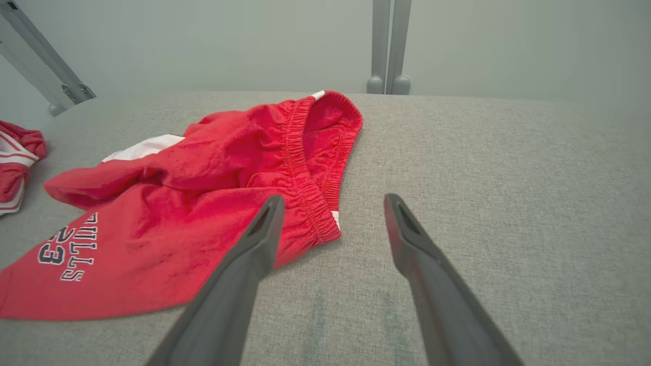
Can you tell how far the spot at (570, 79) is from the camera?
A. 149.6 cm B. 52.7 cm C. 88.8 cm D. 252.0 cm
B
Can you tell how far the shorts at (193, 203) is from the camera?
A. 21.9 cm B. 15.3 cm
A
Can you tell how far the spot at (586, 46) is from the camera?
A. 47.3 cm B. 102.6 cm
A
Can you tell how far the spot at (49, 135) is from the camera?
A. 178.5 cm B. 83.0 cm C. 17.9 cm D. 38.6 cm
D
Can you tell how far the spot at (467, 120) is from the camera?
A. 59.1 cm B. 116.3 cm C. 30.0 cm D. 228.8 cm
C
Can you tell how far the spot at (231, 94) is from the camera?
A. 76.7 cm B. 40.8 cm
B
